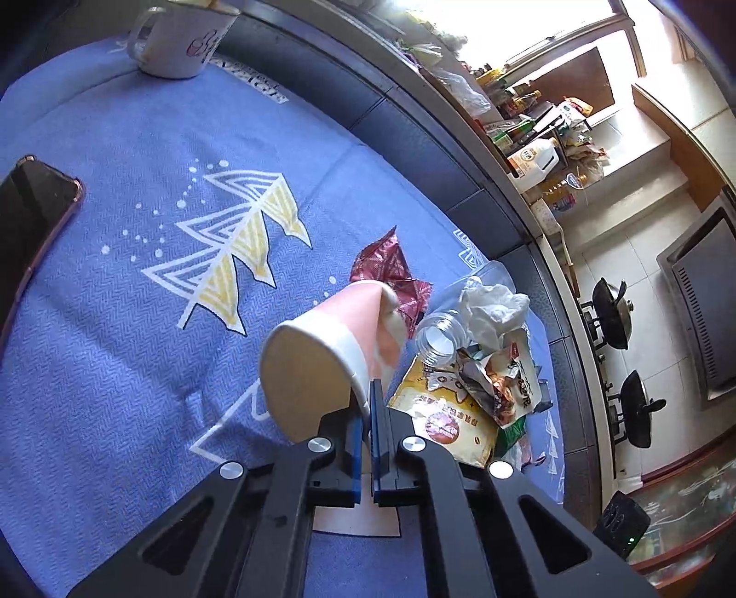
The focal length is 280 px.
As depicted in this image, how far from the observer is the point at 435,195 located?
68.5cm

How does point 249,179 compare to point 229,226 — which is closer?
point 229,226

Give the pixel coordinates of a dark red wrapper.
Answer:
[391, 276]

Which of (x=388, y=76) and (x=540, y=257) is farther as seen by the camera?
(x=540, y=257)

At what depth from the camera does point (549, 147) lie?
0.734m

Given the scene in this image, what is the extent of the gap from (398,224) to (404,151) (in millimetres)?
341

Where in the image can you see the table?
(115, 322)

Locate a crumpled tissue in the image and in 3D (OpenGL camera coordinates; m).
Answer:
[495, 306], at (0.110, 0.008, -0.217)

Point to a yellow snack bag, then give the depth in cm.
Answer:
[442,423], 16.3 cm

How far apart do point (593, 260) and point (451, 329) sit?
1441 mm

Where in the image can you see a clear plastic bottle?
(442, 336)

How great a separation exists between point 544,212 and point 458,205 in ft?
1.445

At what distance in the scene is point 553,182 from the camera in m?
0.922

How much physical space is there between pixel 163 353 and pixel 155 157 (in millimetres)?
148

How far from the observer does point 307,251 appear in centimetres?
20.7

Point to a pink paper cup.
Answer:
(322,354)

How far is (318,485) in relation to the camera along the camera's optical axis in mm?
67

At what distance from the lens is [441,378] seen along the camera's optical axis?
0.191 meters

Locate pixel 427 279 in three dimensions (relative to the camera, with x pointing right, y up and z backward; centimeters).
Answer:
(7.3, 4.2, -31.8)

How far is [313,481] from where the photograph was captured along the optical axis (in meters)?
0.068

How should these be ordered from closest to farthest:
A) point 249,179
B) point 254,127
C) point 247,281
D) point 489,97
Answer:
point 247,281 → point 249,179 → point 254,127 → point 489,97

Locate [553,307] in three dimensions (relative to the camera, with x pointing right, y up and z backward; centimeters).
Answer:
(64.2, 2.8, -80.1)

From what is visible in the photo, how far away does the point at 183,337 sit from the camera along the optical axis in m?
0.127
